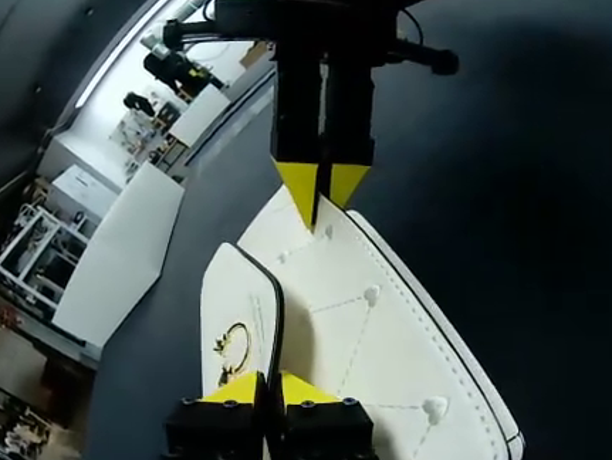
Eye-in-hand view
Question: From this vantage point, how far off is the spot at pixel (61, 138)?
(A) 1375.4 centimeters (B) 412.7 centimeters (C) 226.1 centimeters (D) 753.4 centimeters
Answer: (B)

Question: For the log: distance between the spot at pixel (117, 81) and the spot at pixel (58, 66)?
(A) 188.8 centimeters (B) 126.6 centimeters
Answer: (B)

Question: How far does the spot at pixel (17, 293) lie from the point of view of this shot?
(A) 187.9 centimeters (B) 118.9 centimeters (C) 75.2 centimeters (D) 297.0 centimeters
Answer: (A)

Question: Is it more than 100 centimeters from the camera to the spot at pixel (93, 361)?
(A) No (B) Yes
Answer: (B)

